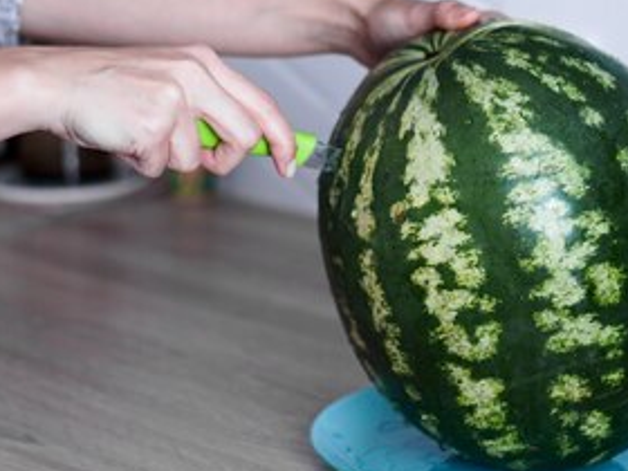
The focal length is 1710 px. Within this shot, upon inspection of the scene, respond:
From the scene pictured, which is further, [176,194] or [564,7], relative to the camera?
[176,194]

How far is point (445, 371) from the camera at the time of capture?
45.2 inches

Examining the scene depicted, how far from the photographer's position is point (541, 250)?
1.10 metres

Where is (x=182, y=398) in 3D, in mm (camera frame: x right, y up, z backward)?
(-113, -139, -1473)

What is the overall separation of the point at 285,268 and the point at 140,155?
0.75 metres

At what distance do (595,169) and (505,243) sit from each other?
3.0 inches

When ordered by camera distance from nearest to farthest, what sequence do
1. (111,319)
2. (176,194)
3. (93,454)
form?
(93,454)
(111,319)
(176,194)

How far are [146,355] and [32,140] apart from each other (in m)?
0.66

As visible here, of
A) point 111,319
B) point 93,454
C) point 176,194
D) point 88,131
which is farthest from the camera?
point 176,194

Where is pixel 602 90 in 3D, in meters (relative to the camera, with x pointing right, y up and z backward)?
(0.19, 0.10, -1.14)

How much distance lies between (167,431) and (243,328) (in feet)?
0.88

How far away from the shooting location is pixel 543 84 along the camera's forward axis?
1132 millimetres

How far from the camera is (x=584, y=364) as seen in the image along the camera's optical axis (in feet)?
3.70

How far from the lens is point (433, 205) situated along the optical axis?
1117 mm

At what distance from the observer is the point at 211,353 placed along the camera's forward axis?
159cm

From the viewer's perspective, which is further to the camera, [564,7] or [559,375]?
[564,7]

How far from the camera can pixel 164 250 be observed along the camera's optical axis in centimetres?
194

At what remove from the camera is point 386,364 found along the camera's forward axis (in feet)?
3.89

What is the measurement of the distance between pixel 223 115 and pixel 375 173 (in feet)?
0.37

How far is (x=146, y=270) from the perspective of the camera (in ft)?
6.11

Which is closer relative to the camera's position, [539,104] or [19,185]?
[539,104]

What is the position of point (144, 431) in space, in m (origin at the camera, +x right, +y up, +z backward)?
(-0.14, -0.16, -1.40)

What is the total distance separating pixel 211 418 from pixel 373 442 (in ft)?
0.58
